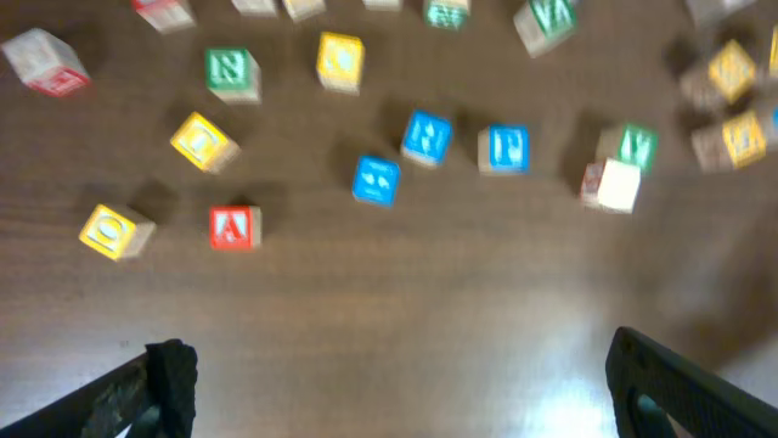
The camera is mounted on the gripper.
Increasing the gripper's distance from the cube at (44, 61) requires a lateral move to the right.
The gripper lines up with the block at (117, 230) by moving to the left.
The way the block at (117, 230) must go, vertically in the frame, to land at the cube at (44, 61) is up.
